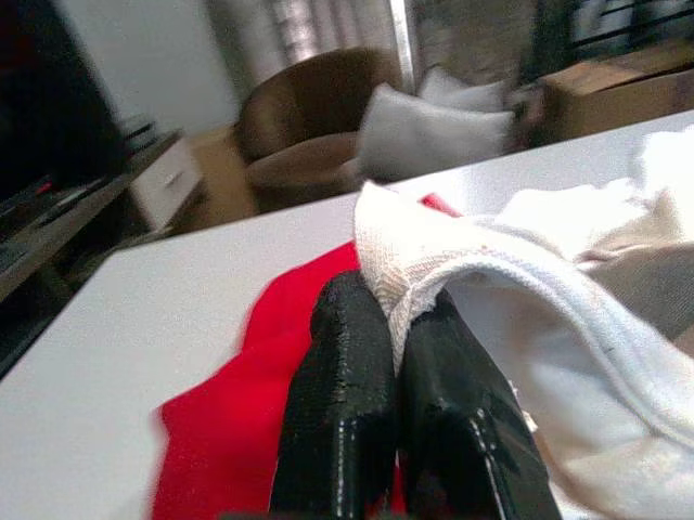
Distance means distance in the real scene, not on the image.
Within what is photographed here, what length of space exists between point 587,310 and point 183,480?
0.594 ft

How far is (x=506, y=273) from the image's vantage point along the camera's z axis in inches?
2.98

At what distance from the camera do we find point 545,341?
85 millimetres

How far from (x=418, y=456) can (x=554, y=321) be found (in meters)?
0.04

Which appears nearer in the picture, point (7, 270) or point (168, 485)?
point (168, 485)

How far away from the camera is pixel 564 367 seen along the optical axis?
87mm

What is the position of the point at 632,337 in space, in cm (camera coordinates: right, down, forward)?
(5.2, 1.4, 8.2)

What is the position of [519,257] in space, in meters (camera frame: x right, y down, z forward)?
(0.029, -0.001, 0.076)

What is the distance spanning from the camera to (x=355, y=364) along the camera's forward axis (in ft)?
0.20

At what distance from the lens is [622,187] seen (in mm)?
407

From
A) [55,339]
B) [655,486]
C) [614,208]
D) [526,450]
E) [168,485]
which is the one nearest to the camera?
[526,450]

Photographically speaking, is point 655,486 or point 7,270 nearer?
point 655,486

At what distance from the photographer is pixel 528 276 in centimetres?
7.6

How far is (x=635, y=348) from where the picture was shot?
83 millimetres

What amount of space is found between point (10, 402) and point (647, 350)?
0.50 meters

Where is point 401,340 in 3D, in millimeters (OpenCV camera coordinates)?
(7, 12, 68)

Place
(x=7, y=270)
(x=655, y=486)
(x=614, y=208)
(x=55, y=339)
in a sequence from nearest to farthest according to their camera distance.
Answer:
(x=655, y=486)
(x=614, y=208)
(x=55, y=339)
(x=7, y=270)

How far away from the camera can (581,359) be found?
0.09m

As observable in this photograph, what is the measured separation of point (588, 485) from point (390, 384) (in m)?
0.05

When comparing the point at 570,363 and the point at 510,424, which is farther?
the point at 570,363

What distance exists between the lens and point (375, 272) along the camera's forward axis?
0.08m
